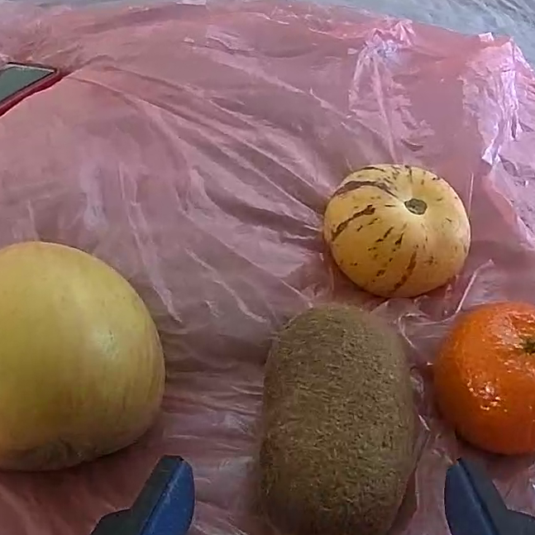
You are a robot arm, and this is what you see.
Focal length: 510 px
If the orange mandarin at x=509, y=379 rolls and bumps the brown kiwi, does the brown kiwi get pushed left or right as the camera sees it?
left
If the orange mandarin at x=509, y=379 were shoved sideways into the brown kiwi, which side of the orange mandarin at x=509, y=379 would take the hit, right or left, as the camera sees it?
left
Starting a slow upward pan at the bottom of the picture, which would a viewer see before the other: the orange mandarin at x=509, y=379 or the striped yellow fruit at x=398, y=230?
the orange mandarin
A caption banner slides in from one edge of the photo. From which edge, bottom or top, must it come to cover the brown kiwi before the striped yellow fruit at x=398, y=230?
bottom
